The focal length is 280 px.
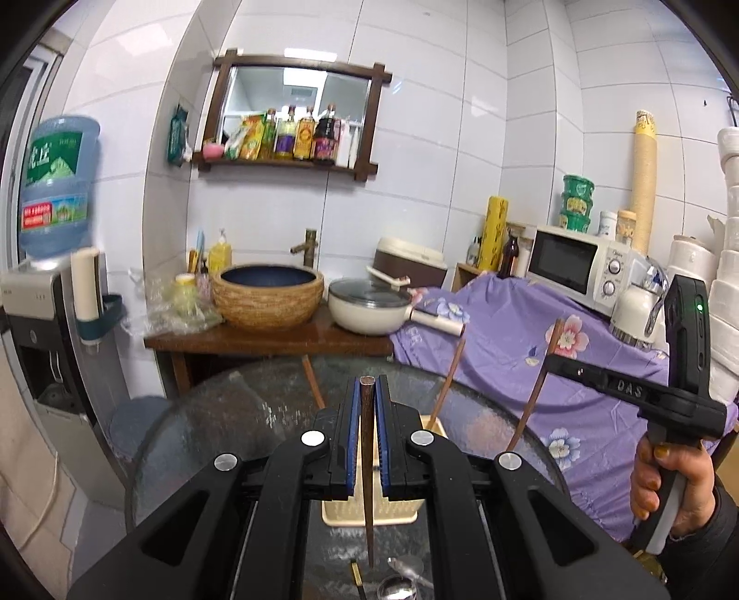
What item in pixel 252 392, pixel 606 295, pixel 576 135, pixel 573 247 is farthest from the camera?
pixel 576 135

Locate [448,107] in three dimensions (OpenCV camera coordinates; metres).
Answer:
(0.395, -1.007, 1.098)

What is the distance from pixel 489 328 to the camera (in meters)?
0.962

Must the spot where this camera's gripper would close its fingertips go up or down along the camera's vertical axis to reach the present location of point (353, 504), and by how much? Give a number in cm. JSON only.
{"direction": "down", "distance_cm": 20.5}

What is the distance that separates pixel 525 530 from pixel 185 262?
1.317 meters

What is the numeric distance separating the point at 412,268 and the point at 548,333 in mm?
562

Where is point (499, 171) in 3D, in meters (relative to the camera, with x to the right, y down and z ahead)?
(0.710, -0.759, 1.290)

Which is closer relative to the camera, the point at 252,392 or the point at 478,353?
the point at 252,392

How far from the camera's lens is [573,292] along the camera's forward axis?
0.838 metres

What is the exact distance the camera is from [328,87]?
3.105 feet

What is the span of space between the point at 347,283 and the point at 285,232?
0.388 meters

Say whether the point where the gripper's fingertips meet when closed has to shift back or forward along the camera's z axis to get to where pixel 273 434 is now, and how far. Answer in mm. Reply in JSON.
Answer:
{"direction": "forward", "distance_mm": 337}

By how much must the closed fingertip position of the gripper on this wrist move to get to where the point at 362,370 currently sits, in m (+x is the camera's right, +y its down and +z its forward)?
(-0.016, 0.123, 0.600)

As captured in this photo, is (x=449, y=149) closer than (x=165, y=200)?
No

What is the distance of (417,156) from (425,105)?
0.278 metres

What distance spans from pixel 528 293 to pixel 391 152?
837mm

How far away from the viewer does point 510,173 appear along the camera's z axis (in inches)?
48.49

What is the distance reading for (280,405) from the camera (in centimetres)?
54.7

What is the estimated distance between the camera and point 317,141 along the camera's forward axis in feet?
3.061

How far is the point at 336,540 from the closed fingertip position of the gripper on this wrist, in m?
0.317

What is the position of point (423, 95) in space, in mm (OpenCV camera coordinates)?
(260, -1028, 1052)

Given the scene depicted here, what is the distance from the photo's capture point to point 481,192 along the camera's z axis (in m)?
1.312

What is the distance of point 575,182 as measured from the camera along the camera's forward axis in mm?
826

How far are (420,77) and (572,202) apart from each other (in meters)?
0.909

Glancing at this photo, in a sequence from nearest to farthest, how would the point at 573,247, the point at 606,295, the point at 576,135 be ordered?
the point at 606,295
the point at 573,247
the point at 576,135

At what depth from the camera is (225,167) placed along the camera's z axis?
3.152ft

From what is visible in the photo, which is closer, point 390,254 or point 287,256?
point 390,254
